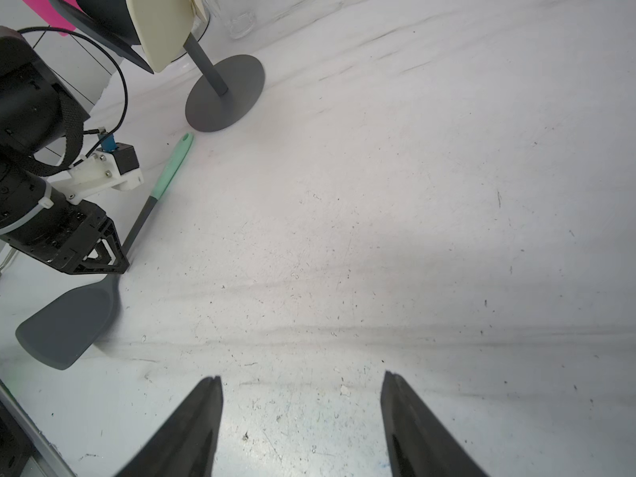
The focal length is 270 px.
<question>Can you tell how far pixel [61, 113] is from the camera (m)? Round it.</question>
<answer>~0.20 metres.</answer>
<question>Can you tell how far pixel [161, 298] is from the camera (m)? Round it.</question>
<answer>~0.30 metres.</answer>
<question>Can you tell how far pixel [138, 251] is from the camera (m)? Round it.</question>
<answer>~0.34 metres.</answer>
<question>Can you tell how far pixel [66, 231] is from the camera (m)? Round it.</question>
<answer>~0.25 metres.</answer>
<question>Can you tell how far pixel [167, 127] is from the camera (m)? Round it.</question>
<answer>~0.42 metres.</answer>
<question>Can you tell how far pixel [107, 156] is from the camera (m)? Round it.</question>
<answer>~0.29 metres.</answer>
